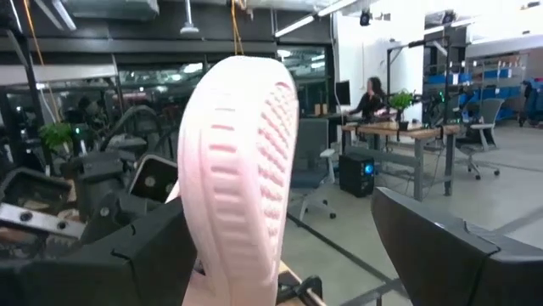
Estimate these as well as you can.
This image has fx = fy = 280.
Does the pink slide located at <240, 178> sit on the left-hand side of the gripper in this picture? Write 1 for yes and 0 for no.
1
